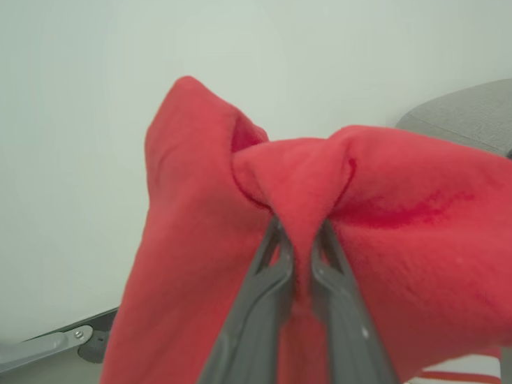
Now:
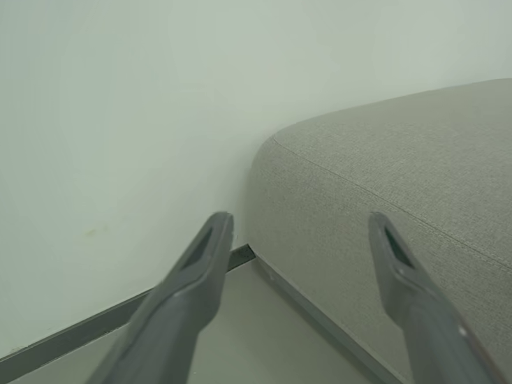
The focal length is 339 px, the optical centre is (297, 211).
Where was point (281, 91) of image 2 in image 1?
[417, 73]
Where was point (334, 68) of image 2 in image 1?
[467, 48]
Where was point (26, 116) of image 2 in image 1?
[241, 104]
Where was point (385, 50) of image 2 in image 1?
out of view
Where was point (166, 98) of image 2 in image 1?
[327, 86]
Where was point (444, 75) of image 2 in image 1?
out of view
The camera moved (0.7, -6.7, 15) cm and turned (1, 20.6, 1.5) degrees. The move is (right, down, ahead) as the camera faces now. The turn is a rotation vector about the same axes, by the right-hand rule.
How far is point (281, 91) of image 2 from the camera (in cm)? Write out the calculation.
Same point in image 1: (417, 73)
Lens distortion: small
Corrected for the turn = (417, 73) rotated by (-1, -20.6, -1.5) degrees = (287, 86)
Shift in x = 287 − 281 = 6 px, too small to triangulate
Depth ≈ 62.8 cm
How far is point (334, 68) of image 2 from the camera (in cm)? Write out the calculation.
Same point in image 1: (467, 48)
Lens distortion: small
Corrected for the turn = (467, 48) rotated by (-1, -20.6, -1.5) degrees = (328, 68)
Shift in x = 328 − 334 = -6 px, too small to triangulate
Depth ≈ 69.1 cm
